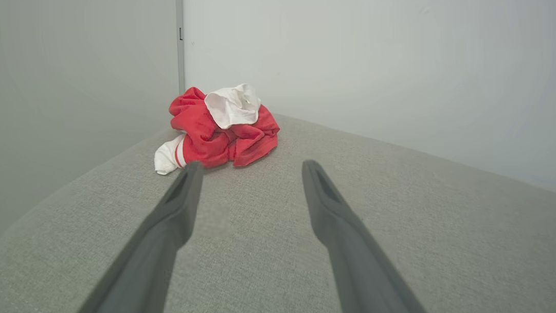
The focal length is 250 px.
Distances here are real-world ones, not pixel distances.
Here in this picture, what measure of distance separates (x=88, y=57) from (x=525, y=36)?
0.95 meters

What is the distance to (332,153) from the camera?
41.7 centimetres

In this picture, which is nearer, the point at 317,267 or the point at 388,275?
the point at 388,275

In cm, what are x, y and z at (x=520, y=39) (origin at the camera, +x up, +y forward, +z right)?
(25.0, 52.8, 51.9)

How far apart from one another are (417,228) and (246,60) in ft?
2.11

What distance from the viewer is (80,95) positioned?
0.53m

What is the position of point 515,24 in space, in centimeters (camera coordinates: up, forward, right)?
(27.7, 52.0, 50.2)

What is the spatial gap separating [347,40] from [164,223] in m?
0.68

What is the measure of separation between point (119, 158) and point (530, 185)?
67.8 centimetres

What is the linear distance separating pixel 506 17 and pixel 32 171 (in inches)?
41.56

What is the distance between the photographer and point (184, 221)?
7.9 cm

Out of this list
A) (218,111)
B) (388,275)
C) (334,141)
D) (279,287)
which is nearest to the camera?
(388,275)

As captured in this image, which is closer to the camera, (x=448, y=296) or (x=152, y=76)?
(x=448, y=296)

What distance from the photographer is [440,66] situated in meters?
0.60

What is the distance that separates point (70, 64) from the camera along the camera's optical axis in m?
0.49

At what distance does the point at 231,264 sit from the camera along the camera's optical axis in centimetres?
22.9

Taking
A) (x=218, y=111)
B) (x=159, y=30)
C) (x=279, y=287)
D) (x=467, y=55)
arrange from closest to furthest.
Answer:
(x=279, y=287) → (x=218, y=111) → (x=467, y=55) → (x=159, y=30)

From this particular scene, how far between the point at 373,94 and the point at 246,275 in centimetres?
59.9

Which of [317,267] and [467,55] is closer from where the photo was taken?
[317,267]

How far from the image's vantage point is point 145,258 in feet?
0.20

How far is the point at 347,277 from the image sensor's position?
6.6cm

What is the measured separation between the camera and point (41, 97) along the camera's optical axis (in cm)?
45.8

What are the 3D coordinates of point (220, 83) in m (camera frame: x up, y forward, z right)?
(0.242, 0.805, -0.190)
